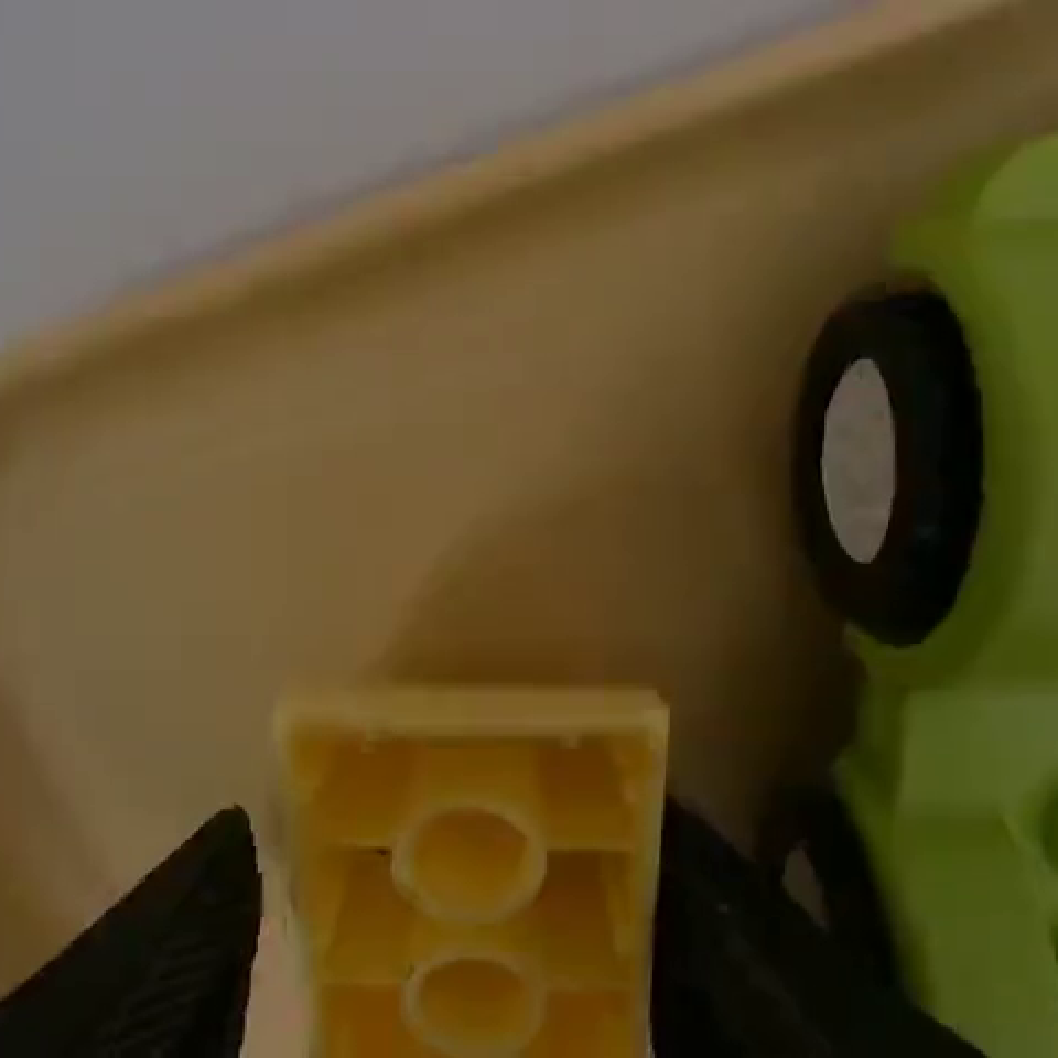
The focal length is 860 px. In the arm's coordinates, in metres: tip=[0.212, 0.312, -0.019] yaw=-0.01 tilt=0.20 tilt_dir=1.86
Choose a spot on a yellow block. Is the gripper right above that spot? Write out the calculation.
Yellow block: at (472, 862)
Where the gripper would land: (451, 849)
Offset right in the picture ≈ 0.002 m
Offset up in the picture ≈ 0.009 m
Picture right, in the arm's axes = (cos(yaw), sin(yaw)) = (cos(-0.01), sin(-0.01)) = (1.000, -0.010)
Picture up, in the arm's axes = (-sin(yaw), cos(yaw)) = (0.010, 1.000)
Move = offset right × picture right + offset up × picture up = 0.002 × (1.000, -0.010) + 0.009 × (0.010, 1.000) = (0.002, 0.009) m
New position = tip + move = (0.212, 0.312) + (0.002, 0.009) = (0.214, 0.321) m
Length of the move = √(0.002² + 0.009²) = 0.009 m
Lined up (within 0.02 m)? 0.009 < 0.02, so yes
